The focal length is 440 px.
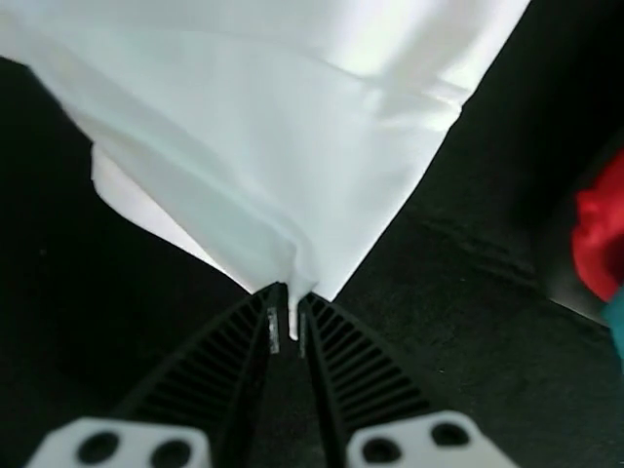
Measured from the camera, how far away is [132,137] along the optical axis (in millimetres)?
180

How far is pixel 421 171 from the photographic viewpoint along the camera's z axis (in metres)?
0.192

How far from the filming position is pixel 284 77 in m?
0.175

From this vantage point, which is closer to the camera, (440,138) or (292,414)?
(440,138)

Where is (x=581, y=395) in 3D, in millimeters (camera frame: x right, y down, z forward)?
(151, 93, 244)

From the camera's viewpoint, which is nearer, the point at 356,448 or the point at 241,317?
the point at 356,448

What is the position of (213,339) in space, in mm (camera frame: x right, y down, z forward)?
(-22, 27, 105)

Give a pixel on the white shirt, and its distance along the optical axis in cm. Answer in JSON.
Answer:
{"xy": [253, 126], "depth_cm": 18.1}

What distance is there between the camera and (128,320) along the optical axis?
234 millimetres

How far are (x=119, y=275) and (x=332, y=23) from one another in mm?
156

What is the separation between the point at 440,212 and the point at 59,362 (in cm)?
21.8

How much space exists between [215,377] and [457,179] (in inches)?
5.83

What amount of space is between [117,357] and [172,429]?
0.626ft

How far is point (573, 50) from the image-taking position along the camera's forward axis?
17.8cm

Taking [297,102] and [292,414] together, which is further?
[292,414]

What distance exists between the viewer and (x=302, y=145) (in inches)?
7.19

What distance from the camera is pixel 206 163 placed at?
0.184 metres

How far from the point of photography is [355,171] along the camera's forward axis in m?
0.186
